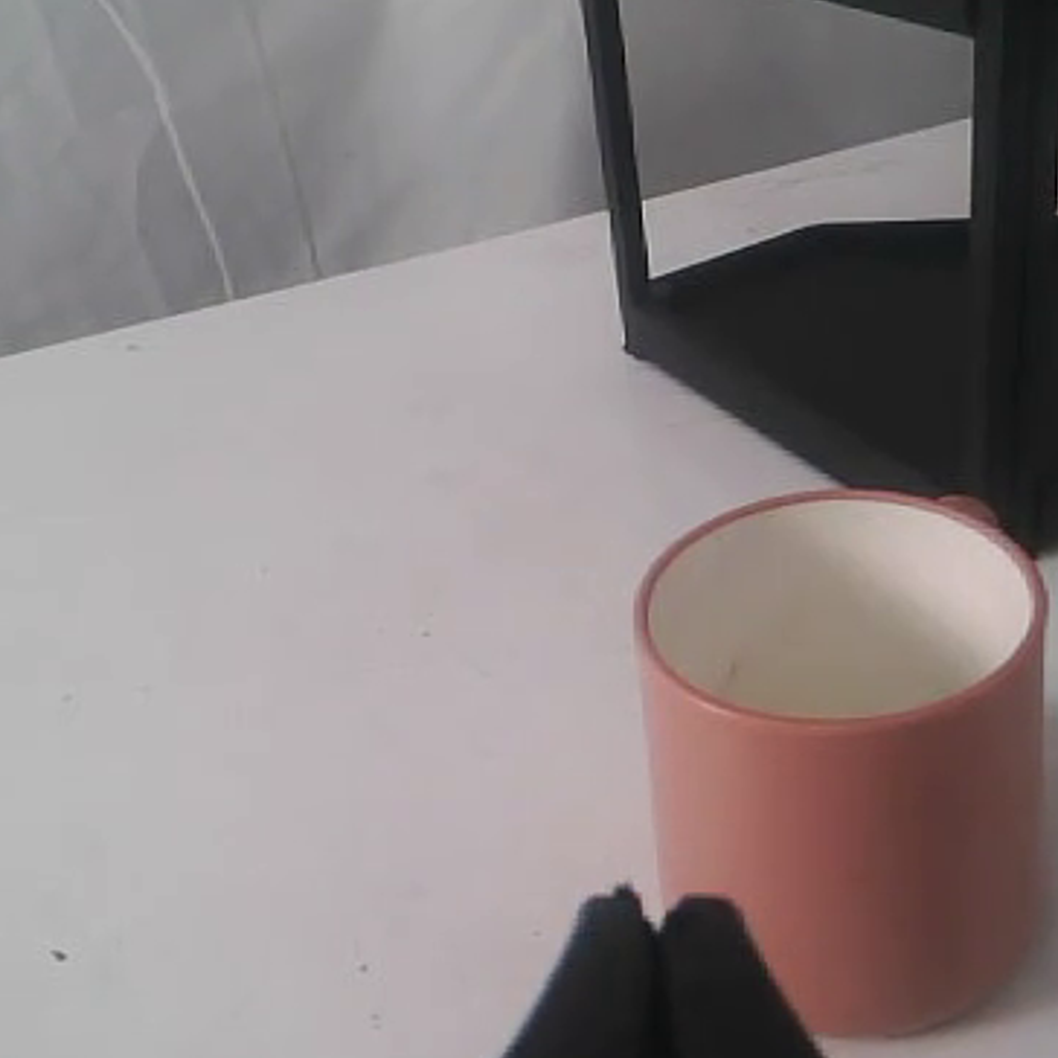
The physical length of the mug comes to roughly 113 mm.
To fit around the mug, the fingers should spread 77 mm.
The depth at the mug is 250 mm.
